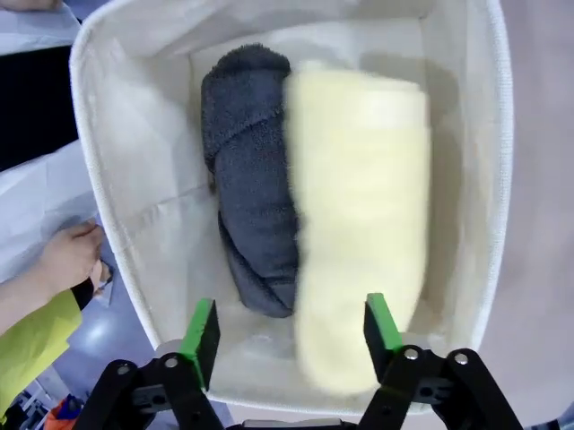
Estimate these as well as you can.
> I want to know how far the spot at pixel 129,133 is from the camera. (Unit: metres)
About 0.193 m.
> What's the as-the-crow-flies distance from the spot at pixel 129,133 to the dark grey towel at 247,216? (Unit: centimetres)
The distance is about 9.9 cm.
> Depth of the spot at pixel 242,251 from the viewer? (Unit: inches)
It's about 9.3 in away.
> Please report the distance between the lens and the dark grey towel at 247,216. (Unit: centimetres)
Roughly 22.5 cm.
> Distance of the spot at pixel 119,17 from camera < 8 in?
yep
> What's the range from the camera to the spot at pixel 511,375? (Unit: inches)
That's 12.7 in.
